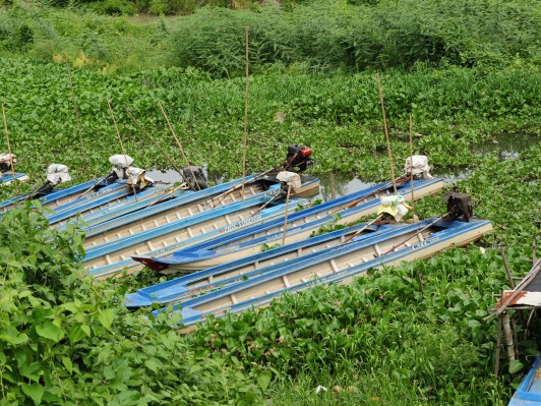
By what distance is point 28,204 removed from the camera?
22.6 ft

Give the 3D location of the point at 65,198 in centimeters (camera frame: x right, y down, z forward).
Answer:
(-342, -7, 1416)

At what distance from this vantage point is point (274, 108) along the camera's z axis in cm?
1830

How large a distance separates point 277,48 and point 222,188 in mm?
9176

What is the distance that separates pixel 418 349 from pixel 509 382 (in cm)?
92

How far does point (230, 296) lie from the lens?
9.52 meters

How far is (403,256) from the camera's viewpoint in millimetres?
10410

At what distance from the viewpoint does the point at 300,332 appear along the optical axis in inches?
328

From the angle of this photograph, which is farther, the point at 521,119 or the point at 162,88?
the point at 162,88

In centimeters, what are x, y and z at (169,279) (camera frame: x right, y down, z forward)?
(-130, 98, 1085)

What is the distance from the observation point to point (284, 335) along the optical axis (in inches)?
323

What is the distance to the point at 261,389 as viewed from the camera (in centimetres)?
740

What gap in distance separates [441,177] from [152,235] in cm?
542

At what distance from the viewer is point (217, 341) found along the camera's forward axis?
826 cm

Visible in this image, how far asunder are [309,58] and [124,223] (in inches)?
398

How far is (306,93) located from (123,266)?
28.3 ft

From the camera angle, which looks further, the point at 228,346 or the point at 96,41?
the point at 96,41

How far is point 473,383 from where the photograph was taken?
721 cm

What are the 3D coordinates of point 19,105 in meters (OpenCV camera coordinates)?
(-5.77, -2.25, 19.50)

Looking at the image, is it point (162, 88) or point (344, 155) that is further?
point (162, 88)

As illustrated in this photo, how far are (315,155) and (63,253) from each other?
9327 millimetres

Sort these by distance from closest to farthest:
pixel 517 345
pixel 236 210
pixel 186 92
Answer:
1. pixel 517 345
2. pixel 236 210
3. pixel 186 92

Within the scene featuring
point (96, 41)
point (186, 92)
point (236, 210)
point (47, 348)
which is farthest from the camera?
point (96, 41)
